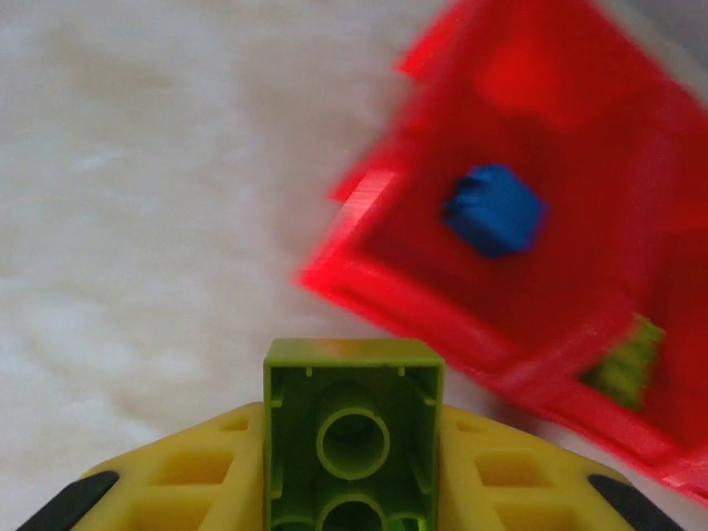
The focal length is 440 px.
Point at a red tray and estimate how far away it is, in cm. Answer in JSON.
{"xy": [365, 282], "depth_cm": 18.0}
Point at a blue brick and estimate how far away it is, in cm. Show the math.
Position in the image: (495, 208)
Edges: (459, 179), (531, 243)
Span in pixels = √((531 - 459)² + (243 - 179)²) = 96 px
Physical span ≈ 5.1 cm
Distance = focal length × physical span / span in pixels = 440 × 5.1 / 96 = 23.4 cm
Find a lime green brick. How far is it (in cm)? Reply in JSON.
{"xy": [354, 410], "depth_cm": 7.7}
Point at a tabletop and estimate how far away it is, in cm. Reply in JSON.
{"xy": [133, 199], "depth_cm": 18.9}
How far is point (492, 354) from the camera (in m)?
0.20
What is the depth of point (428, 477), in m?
0.08
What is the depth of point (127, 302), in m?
0.18
